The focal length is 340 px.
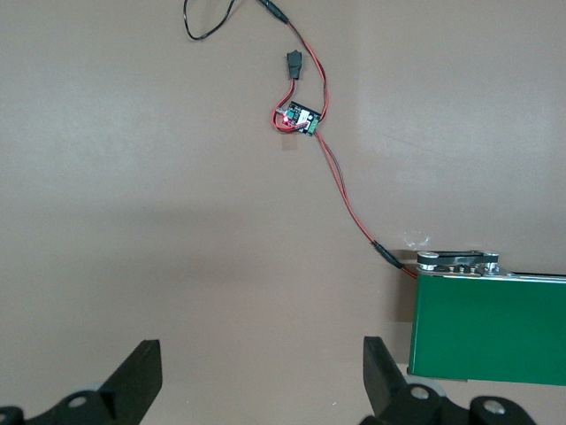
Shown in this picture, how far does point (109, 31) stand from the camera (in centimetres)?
50.6

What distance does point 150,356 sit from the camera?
0.14 m

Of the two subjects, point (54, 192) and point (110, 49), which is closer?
point (110, 49)

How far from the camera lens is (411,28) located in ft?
1.59

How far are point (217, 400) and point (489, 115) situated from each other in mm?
627

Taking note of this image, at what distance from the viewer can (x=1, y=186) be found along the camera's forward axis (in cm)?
54.8

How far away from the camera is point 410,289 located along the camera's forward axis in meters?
0.54

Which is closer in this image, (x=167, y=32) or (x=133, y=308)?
(x=167, y=32)

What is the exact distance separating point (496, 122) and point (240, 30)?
39.8 centimetres

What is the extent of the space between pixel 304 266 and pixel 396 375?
0.43 meters

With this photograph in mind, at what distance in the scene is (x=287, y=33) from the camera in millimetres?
494

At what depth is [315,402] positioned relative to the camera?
57.3cm

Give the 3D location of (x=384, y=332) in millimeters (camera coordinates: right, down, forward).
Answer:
(159, 187, 550)

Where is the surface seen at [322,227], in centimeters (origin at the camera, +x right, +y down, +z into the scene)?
(5.7, 1.8, 53.2)

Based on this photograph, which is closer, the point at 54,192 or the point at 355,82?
the point at 355,82

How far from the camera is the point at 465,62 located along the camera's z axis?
48.8 cm

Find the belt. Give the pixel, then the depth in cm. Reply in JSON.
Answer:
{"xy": [491, 328], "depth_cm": 46.8}

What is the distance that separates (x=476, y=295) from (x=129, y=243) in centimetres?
52.4
